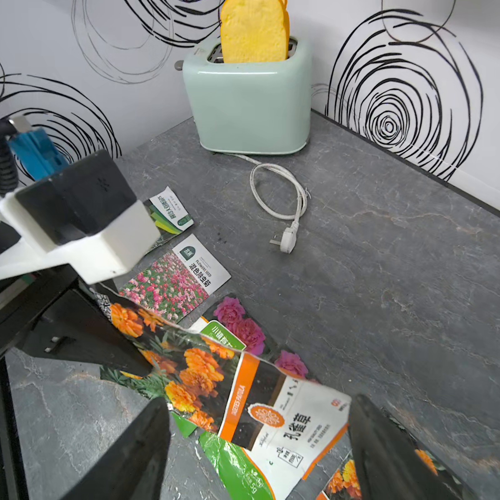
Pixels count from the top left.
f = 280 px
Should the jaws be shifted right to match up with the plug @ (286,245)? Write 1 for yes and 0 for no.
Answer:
1
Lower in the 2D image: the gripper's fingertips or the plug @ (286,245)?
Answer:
the gripper's fingertips
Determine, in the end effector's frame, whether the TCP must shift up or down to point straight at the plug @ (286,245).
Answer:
down
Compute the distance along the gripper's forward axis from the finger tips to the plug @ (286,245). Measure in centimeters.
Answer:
32.1 cm
